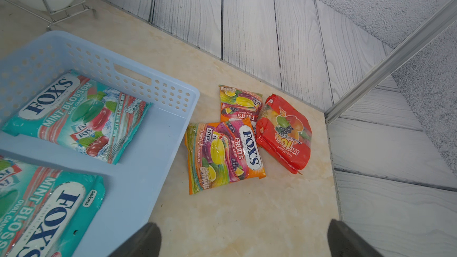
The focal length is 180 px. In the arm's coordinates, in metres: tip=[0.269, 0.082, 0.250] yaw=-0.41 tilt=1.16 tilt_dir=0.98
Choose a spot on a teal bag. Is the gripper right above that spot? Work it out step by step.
Teal bag: at (47, 200)
Where the gripper would land: (188, 255)
Error right in the image ≈ -0.189 m
Error up in the image ≈ 0.046 m
Image right, in the arm's axes = (cos(yaw), sin(yaw)) = (cos(-0.41), sin(-0.41)) = (0.917, -0.399)
Image up, in the arm's axes = (-sin(yaw), cos(yaw)) = (0.399, 0.917)
Move = error right × image right + error up × image up = -0.189 × (0.917, -0.399) + 0.046 × (0.399, 0.917) = (-0.155, 0.118) m
New position = tip + move = (0.269, 0.082) + (-0.155, 0.118) = (0.114, 0.200) m
Distance to move = √((-0.155)² + 0.118²) = 0.195 m
Lined up (within 0.02 m)? 0.195 ≥ 0.02, so no
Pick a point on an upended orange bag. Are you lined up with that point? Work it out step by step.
Upended orange bag: at (283, 128)
Where the gripper would land: (188, 255)
Error right in the image ≈ 0.165 m
Error up in the image ≈ 0.229 m
Image right, in the arm's axes = (cos(yaw), sin(yaw)) = (cos(-0.41), sin(-0.41)) = (0.917, -0.399)
Image up, in the arm's axes = (-sin(yaw), cos(yaw)) = (0.399, 0.917)
Move = error right × image right + error up × image up = 0.165 × (0.917, -0.399) + 0.229 × (0.399, 0.917) = (0.243, 0.144) m
New position = tip + move = (0.269, 0.082) + (0.243, 0.144) = (0.512, 0.226) m
Distance to move = √(0.243² + 0.144²) = 0.282 m
Lined up (within 0.02 m)? 0.282 ≥ 0.02, so no
